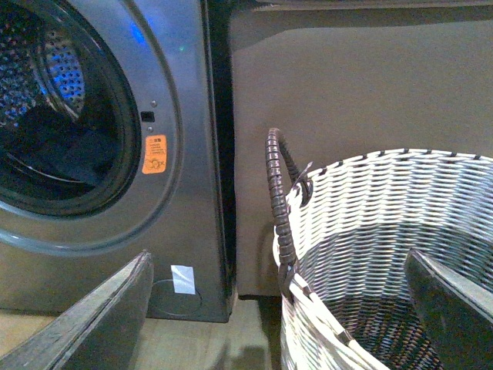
The range from the camera to the woven basket @ column 351, row 217 is 45 cm.
The side-to-side move that centers the gripper on the woven basket @ column 351, row 217 is 15 cm right.
